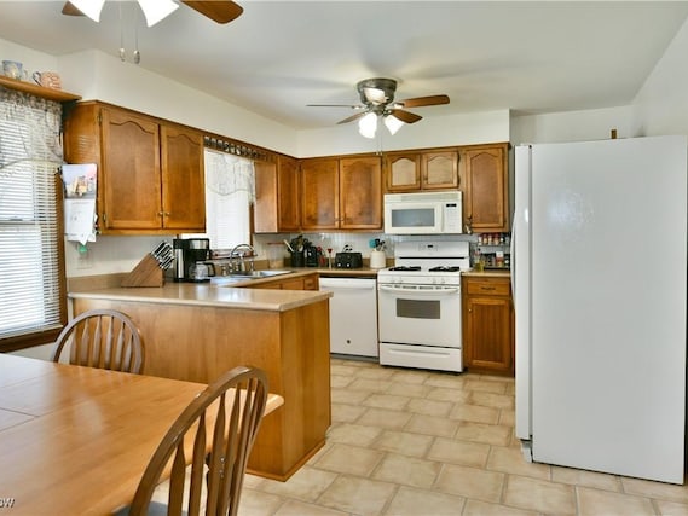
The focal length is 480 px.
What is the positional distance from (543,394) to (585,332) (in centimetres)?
40

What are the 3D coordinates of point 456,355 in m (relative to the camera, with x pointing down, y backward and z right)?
(0.86, -4.26, 0.99)

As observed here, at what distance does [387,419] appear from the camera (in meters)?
3.24

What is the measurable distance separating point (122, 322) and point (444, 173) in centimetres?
346

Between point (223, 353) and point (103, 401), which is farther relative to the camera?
point (223, 353)

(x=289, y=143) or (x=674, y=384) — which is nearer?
(x=674, y=384)

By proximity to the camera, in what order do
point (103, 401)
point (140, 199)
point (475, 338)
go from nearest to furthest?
1. point (103, 401)
2. point (140, 199)
3. point (475, 338)

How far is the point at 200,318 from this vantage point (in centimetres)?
260

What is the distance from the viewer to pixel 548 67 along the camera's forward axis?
3.32 metres

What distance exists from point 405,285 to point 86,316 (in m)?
2.91

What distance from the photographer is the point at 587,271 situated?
250cm

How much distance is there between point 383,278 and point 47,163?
2823mm

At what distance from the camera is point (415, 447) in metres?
2.83

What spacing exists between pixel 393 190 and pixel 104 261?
9.05 feet

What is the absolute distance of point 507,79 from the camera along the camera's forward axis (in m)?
3.55

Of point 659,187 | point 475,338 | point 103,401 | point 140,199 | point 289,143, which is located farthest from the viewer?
point 289,143

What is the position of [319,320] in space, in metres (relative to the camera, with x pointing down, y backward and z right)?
(0.36, -2.80, -0.14)

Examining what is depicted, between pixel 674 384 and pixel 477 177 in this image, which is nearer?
pixel 674 384

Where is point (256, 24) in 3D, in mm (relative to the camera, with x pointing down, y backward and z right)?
(-1240, -2555, -463)

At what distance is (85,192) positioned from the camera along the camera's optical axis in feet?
9.31

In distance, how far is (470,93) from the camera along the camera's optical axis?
12.7 ft

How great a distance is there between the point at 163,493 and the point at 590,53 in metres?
3.55

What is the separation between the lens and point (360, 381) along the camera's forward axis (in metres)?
4.12
